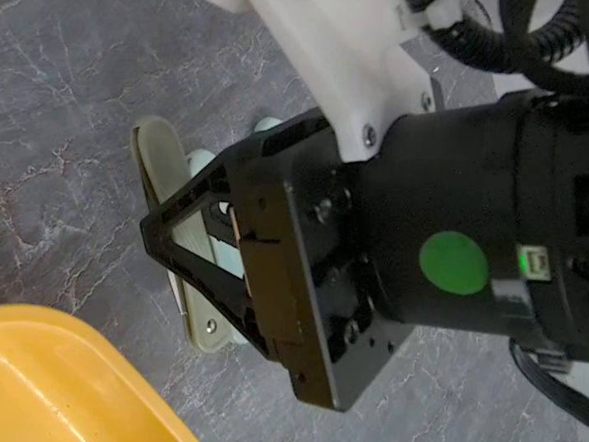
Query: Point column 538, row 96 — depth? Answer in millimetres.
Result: 148 mm
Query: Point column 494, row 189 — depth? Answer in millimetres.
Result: 140 mm
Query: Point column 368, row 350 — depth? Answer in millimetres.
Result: 168 mm
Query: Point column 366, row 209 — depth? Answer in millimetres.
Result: 159 mm
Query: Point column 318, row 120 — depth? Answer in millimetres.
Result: 163 mm
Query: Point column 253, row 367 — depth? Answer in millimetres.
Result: 313 mm
